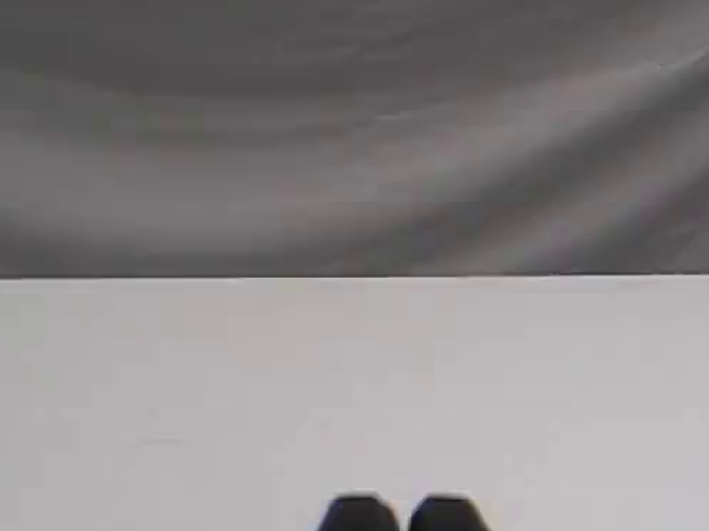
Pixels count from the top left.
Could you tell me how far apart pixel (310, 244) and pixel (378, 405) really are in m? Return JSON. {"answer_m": 0.357}
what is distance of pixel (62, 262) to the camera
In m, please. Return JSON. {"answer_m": 0.915}
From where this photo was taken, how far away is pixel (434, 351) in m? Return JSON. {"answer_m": 0.623}
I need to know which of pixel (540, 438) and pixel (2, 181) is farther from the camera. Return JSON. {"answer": "pixel (2, 181)"}
